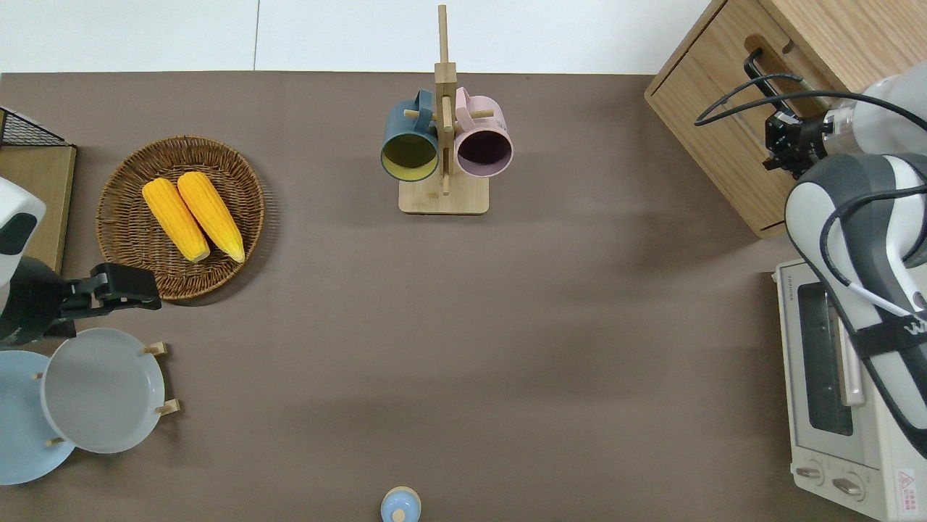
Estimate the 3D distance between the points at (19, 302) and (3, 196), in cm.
8.0
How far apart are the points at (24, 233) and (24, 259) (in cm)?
5.2
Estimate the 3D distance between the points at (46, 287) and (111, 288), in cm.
4.3
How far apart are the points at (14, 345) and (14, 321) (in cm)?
3.6
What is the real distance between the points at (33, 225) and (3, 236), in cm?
2.0
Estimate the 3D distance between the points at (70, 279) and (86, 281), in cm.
1.1
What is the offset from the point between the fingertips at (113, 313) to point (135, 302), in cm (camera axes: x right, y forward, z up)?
5.3, -4.7, 1.5
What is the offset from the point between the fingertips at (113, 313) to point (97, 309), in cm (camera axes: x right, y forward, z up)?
3.6, -7.2, 1.1
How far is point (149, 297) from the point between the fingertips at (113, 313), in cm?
8.6
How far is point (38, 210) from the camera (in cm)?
35.5
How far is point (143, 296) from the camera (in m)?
0.46
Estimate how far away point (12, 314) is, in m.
0.36
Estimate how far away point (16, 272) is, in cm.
37.1
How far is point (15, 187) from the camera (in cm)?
35.1
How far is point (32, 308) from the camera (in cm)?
38.0
